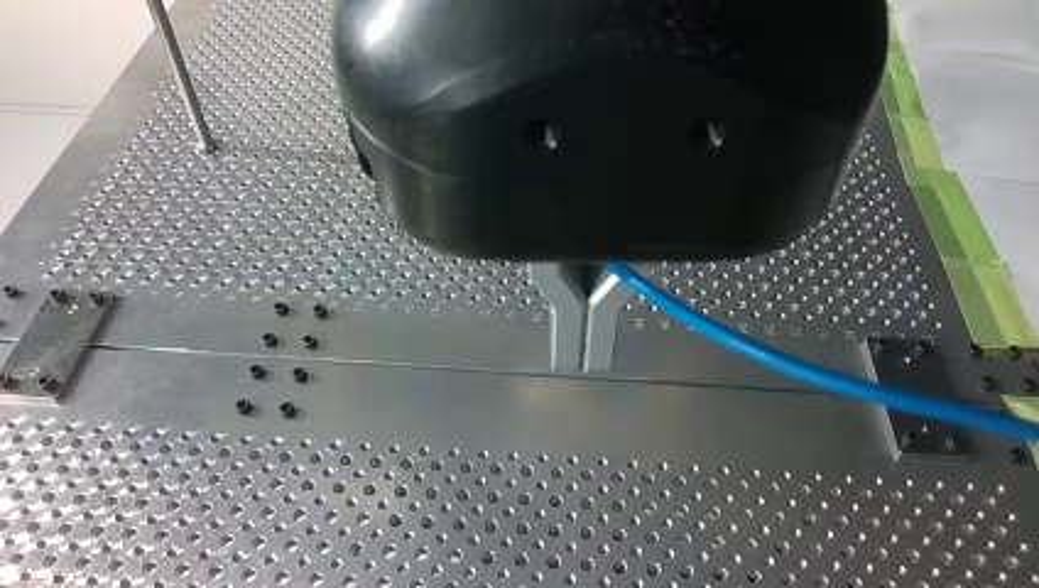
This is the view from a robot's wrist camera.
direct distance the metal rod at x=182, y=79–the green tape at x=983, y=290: 0.693 m
